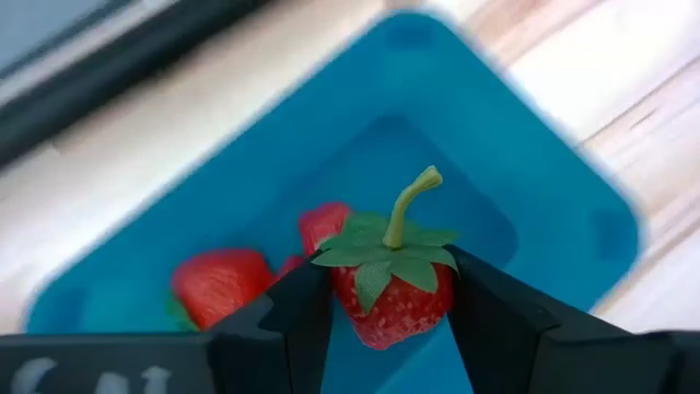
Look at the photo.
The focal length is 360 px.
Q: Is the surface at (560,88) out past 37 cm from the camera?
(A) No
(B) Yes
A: A
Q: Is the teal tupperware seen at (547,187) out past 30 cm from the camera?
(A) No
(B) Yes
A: A
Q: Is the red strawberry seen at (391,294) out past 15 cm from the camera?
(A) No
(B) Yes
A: A
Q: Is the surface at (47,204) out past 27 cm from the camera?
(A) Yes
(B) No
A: B
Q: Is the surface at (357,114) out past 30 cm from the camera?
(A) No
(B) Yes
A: A
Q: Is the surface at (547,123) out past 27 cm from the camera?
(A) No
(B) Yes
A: A
